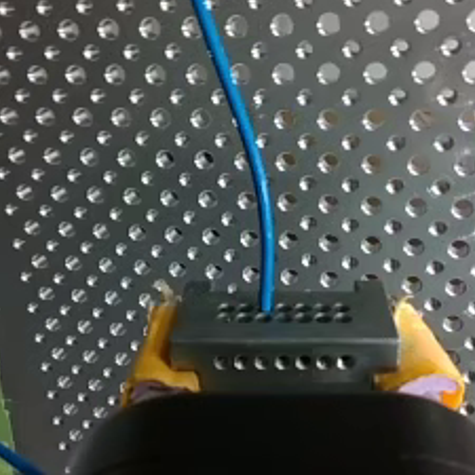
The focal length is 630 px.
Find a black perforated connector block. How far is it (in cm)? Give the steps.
Location: (315, 347)
Edges: (171, 338), (395, 336)
Size in pixels = sqrt((395 - 171)^2 + (338 - 336)^2) = 224 px
Physical size ≈ 4.1 cm
Distance = focal length * physical size / size in pixels = 630 * 4.1 / 224 = 11.5 cm
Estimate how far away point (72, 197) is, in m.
0.328
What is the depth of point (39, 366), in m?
0.383
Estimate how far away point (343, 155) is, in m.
0.289
